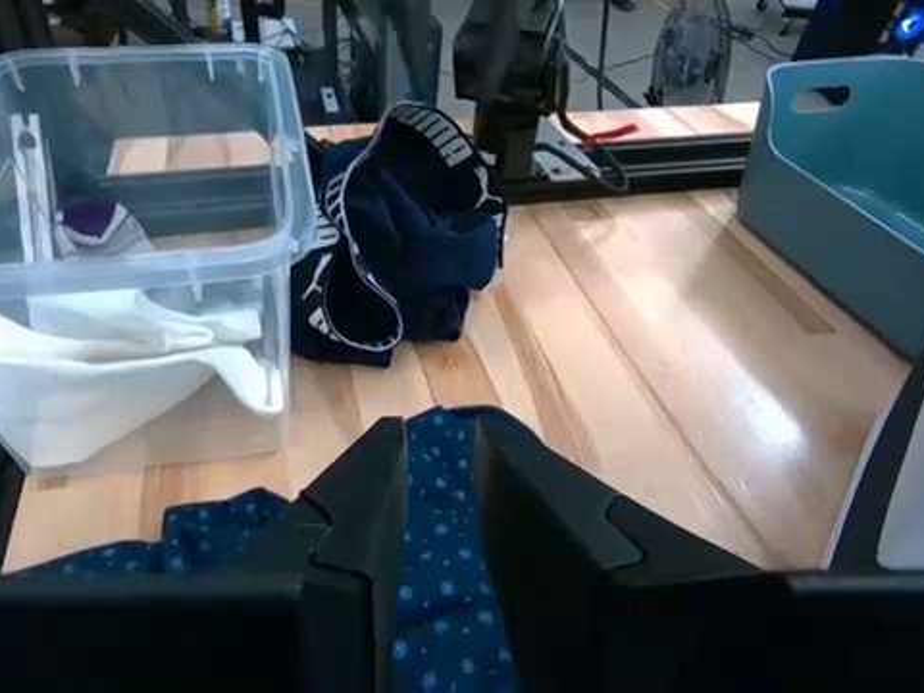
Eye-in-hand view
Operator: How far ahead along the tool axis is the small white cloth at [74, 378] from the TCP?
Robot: Moving straight along its axis, the tool tip reaches the level of the small white cloth at [74, 378] after 163 mm.
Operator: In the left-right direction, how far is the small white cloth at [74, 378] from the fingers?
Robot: The lateral move that lines the hand up with the small white cloth at [74, 378] is 155 mm to the left.
